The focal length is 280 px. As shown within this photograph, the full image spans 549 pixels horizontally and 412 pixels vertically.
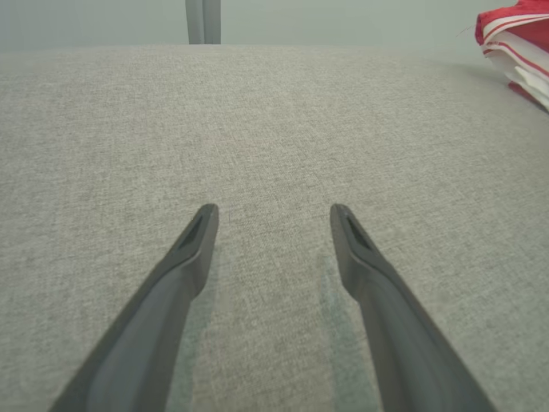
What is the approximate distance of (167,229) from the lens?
0.118 m

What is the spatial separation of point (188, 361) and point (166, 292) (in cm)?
3.5

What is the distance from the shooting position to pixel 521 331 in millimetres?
117

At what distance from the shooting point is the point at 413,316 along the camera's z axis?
0.064 metres

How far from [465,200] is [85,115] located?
23.1cm

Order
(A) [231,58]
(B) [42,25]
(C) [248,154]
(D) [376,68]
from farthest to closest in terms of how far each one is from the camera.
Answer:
(B) [42,25] → (D) [376,68] → (A) [231,58] → (C) [248,154]

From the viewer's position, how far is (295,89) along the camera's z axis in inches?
8.62

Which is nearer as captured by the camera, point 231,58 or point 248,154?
point 248,154

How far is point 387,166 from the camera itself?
6.64 inches

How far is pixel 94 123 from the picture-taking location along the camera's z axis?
158 mm

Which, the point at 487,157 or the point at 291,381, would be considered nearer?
the point at 291,381

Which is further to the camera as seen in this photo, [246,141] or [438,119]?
[438,119]

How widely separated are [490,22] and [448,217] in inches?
11.75

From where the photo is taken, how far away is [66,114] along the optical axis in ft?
0.527

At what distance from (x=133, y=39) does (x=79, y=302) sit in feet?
1.932

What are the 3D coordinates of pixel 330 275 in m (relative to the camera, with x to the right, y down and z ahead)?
(0.023, 0.029, 0.117)

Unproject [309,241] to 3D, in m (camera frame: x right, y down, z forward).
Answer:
(0.016, 0.016, 0.126)

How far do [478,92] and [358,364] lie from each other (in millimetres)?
308

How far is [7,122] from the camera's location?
0.492 feet

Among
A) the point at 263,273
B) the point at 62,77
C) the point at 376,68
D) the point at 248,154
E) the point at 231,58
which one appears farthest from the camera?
the point at 376,68

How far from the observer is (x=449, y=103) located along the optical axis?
246mm

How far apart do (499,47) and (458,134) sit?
0.207 m

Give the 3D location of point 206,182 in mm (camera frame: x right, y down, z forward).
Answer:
(-34, -12, 139)
